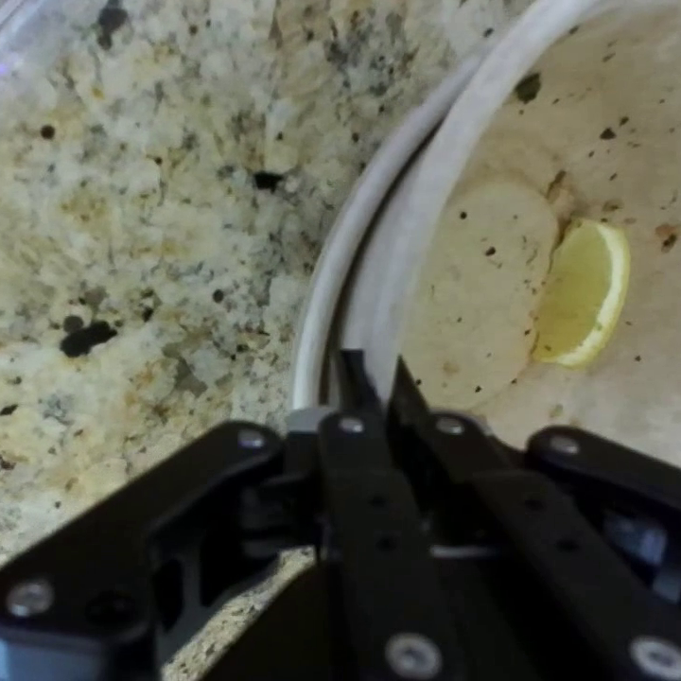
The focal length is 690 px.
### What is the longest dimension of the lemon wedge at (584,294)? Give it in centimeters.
~5.3 centimeters.

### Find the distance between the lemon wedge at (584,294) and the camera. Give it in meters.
~0.248 meters.

